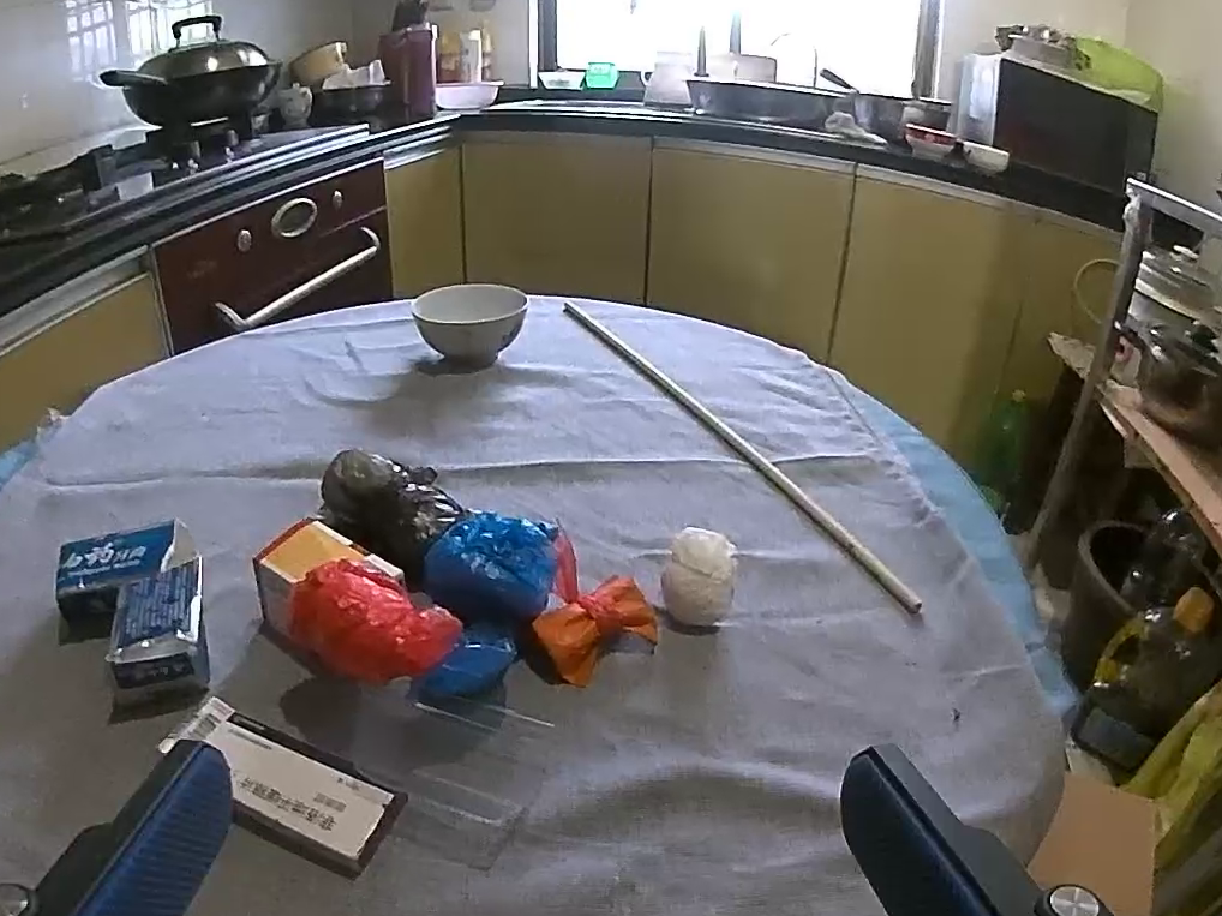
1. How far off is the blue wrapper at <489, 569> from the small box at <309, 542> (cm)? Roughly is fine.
11
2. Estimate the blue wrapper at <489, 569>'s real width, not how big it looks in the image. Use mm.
69
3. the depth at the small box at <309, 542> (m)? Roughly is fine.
0.41
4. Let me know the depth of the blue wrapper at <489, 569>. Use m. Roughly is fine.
0.38
